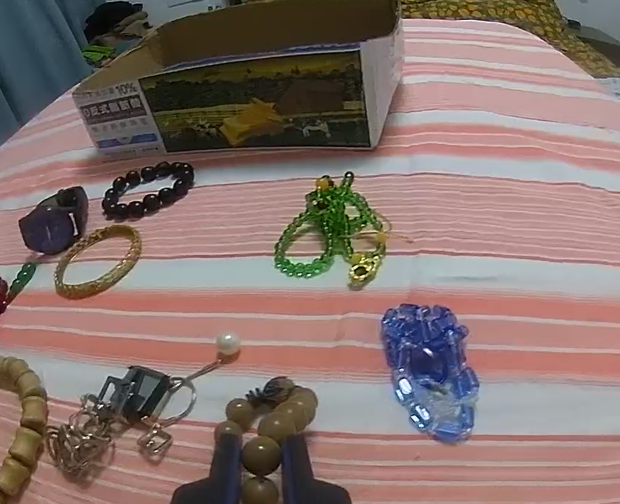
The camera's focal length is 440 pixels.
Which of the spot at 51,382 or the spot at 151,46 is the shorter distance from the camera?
spot at 51,382
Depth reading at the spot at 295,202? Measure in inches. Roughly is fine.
11
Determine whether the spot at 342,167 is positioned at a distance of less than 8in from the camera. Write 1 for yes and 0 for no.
0
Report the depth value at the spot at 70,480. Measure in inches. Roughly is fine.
6
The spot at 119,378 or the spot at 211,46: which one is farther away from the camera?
spot at 211,46
